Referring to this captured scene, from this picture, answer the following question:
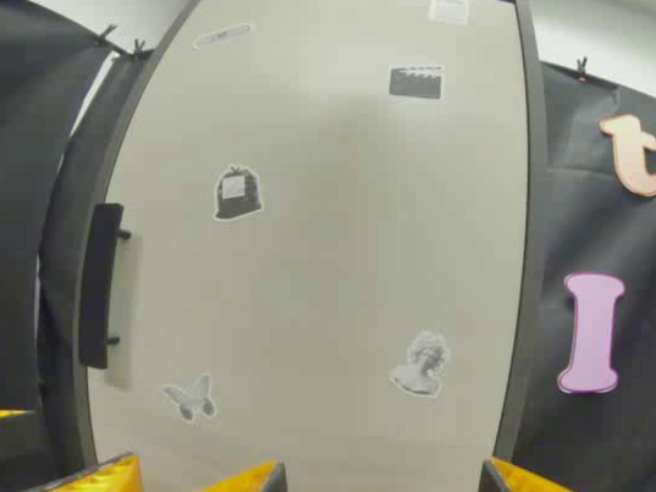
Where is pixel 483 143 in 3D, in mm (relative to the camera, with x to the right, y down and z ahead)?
(124, -102, 298)

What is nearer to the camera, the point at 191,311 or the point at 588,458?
the point at 191,311

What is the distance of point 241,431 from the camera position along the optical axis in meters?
0.27

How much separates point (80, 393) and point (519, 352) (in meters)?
0.40

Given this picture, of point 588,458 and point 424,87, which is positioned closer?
point 424,87

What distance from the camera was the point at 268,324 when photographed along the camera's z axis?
286mm

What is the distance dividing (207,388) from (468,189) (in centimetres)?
27.4

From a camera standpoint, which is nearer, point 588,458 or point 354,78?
point 354,78

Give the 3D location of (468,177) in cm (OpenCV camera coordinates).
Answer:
(10.9, -6.5, 29.3)

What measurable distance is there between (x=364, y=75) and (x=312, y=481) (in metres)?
0.40

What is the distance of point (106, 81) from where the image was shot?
1.04 meters

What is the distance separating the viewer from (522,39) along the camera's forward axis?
320 millimetres

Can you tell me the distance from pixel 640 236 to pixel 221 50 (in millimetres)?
997

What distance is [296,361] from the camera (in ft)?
0.91

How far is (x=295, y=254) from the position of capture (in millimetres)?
295

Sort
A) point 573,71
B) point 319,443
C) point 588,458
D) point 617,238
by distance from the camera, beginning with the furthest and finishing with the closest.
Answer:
point 573,71 > point 617,238 > point 588,458 > point 319,443

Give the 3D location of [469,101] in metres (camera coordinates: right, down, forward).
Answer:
(0.117, -0.150, 0.309)

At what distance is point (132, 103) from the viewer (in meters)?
0.35

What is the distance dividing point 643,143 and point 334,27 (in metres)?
1.05

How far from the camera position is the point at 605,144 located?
877mm

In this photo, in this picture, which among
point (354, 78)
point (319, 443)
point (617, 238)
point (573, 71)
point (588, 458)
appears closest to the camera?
point (319, 443)

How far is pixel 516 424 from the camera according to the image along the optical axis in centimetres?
24.5

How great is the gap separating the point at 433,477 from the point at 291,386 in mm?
142
